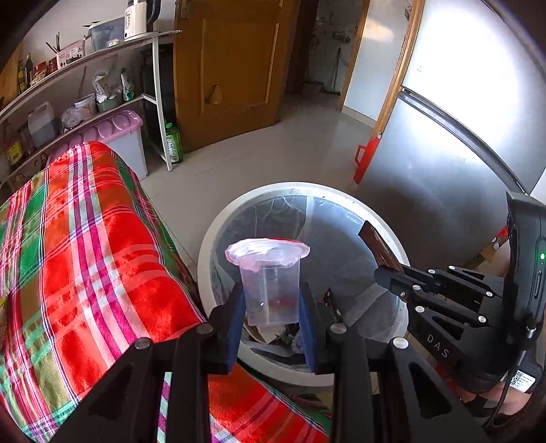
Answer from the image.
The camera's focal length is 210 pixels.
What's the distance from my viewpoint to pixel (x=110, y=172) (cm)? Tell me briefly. Around 20.5cm.
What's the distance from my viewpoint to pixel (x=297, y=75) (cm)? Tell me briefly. Around 210.7cm.
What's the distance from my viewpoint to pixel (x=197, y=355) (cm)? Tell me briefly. Around 6.0cm.
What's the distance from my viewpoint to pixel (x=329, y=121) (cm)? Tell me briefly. Around 175.5cm.
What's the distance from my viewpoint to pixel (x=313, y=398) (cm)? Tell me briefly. Around 19.0cm.
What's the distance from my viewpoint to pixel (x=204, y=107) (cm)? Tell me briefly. Around 97.3cm.
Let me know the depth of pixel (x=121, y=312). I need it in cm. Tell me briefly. Estimated at 10.8cm.
